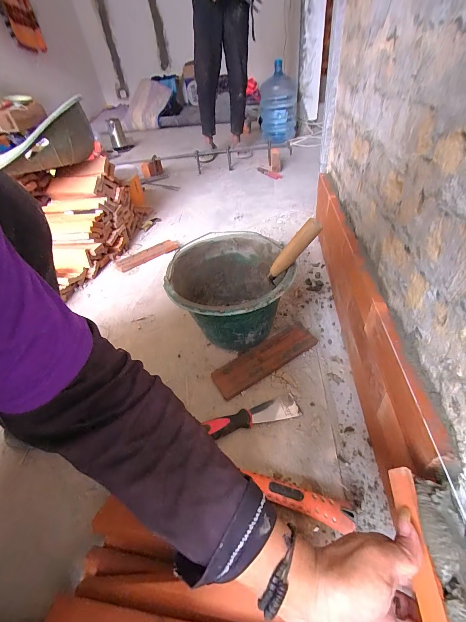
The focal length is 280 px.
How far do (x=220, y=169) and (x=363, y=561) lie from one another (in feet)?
6.300

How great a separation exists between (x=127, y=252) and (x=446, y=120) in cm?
99.3

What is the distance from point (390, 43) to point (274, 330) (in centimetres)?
53.3

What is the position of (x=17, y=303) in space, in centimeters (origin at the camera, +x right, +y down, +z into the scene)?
(-13.8, -0.5, 17.8)

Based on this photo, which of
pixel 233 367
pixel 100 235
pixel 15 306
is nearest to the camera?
pixel 15 306

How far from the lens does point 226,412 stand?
51.7 centimetres

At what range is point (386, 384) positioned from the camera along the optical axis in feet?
1.313

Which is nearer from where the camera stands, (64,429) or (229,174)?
(64,429)

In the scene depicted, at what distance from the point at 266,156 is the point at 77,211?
112.6cm

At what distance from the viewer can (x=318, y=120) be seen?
2113mm

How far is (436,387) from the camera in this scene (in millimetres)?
313

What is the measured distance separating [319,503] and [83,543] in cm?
34.1

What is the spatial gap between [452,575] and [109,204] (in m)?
1.158

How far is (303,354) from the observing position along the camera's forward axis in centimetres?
58.9

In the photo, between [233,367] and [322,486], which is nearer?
[322,486]

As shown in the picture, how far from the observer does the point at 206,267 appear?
69.9 cm

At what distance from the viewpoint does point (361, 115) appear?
0.577 meters

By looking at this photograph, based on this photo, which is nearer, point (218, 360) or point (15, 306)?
point (15, 306)

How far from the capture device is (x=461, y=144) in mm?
276

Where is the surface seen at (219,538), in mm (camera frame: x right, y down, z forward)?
(-11, 177, 217)

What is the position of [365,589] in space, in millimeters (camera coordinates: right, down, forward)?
(92, 194, 194)

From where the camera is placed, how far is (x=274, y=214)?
45.79 inches

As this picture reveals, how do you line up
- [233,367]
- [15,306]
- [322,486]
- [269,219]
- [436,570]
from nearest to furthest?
[15,306], [436,570], [322,486], [233,367], [269,219]
